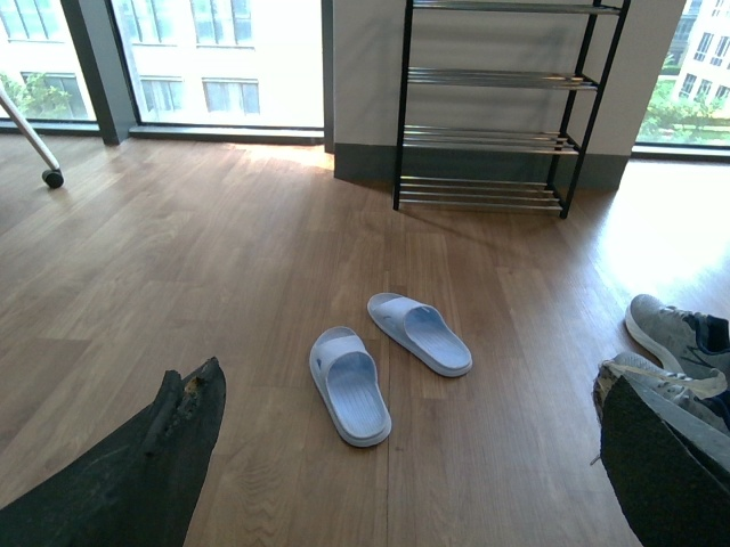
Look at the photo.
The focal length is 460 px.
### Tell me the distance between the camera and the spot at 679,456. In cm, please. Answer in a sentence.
It's about 7.5 centimeters away.

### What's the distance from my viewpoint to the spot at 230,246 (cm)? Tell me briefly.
About 114.2 centimeters.

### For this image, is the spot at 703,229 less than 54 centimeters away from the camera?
no

